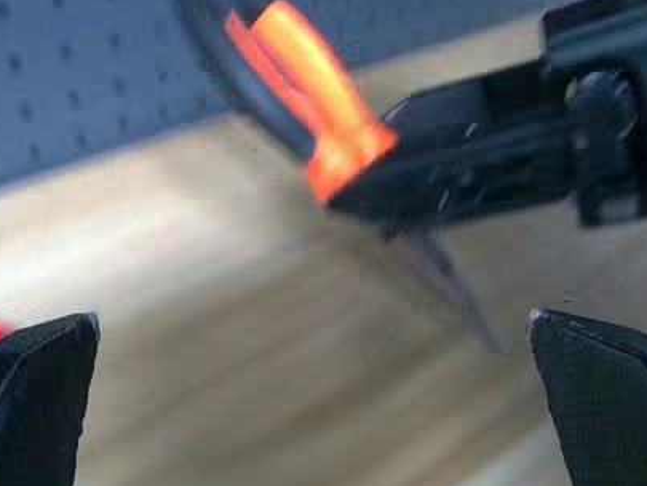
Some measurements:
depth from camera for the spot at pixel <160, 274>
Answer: About 290 mm
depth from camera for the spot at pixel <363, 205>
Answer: About 176 mm
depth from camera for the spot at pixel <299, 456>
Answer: About 241 mm
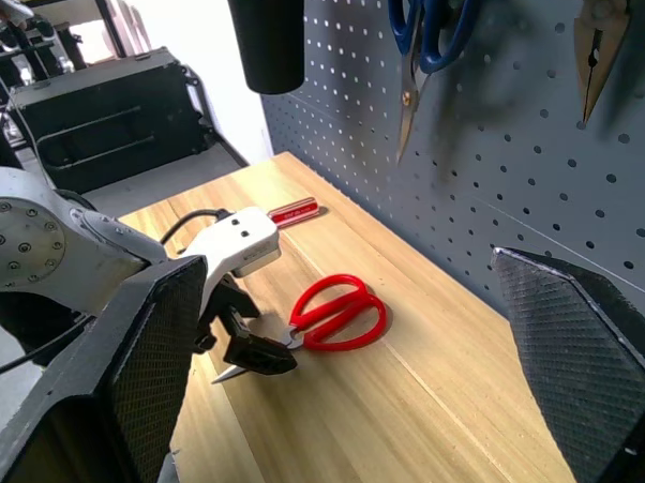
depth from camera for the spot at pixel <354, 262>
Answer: About 469 mm
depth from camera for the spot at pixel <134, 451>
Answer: About 64 mm
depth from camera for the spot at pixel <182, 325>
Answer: About 86 mm
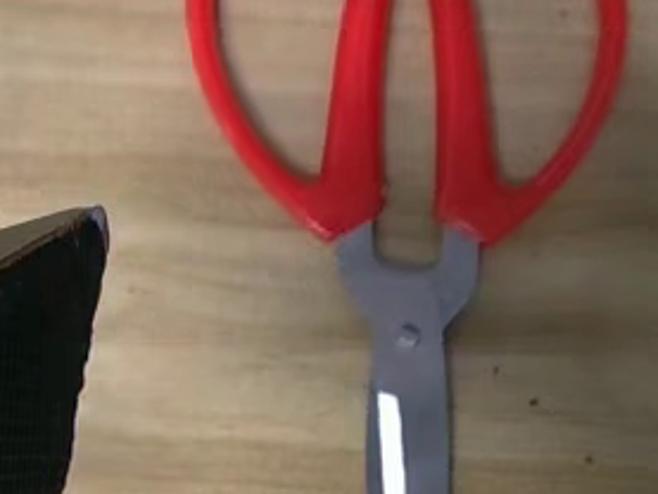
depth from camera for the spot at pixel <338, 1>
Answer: About 205 mm
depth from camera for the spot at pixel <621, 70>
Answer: About 197 mm
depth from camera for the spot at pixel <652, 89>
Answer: About 204 mm
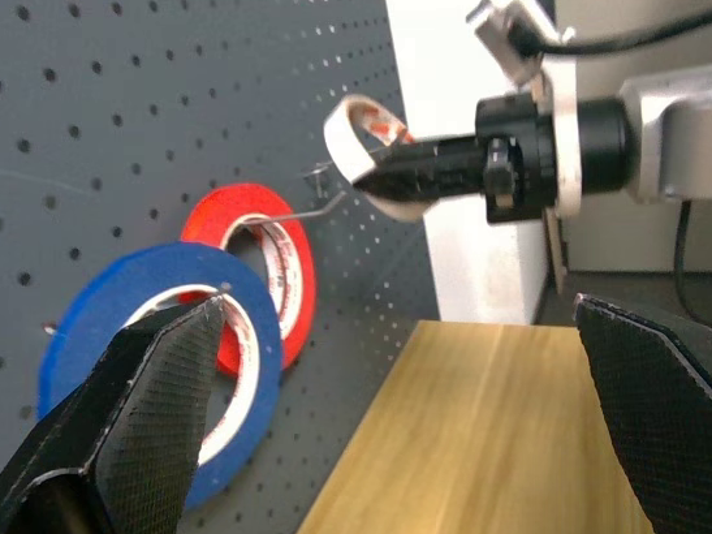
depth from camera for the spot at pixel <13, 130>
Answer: About 207 mm
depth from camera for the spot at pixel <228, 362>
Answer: About 277 mm
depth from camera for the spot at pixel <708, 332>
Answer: About 77 mm
